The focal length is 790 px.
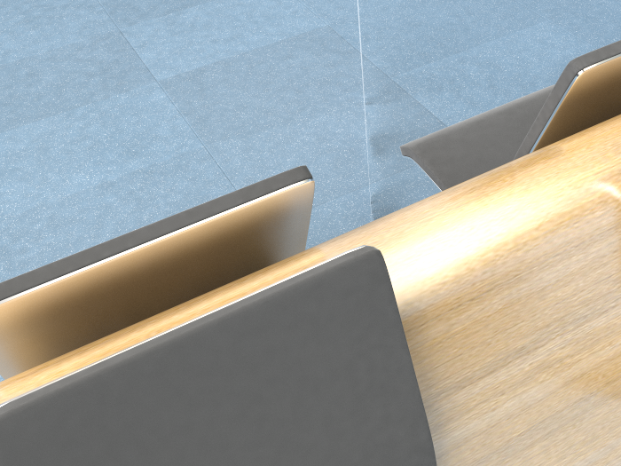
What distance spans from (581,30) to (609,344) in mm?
2072

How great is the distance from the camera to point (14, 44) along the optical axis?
11.0ft

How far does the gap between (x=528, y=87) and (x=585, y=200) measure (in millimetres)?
1689

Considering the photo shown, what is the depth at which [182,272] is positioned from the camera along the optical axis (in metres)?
1.15

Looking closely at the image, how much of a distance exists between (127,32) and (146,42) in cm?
14

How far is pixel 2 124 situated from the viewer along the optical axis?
292 cm

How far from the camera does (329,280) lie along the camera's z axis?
3.13ft

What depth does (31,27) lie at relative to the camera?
11.3 feet

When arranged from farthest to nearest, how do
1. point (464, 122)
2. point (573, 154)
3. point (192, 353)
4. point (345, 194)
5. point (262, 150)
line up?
point (262, 150) → point (345, 194) → point (464, 122) → point (573, 154) → point (192, 353)

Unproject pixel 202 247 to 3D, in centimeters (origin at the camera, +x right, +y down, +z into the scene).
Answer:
(-15, 2, 111)

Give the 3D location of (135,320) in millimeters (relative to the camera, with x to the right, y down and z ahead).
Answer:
(-266, 134, 1216)

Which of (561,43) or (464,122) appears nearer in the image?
(464,122)

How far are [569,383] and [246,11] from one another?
2.54 metres

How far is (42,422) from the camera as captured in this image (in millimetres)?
862

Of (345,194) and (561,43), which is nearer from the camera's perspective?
(345,194)

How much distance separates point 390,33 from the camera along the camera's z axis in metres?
3.14

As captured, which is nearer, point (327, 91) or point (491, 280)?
point (491, 280)

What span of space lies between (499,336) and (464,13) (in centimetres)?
231

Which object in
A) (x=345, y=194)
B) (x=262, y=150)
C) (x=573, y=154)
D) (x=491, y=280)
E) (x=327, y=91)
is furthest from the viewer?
(x=327, y=91)

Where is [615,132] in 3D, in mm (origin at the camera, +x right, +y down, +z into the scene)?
(499, -164, 1261)

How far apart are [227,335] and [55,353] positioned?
1.26 feet

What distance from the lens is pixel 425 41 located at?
10.1 ft

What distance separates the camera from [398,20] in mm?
3205
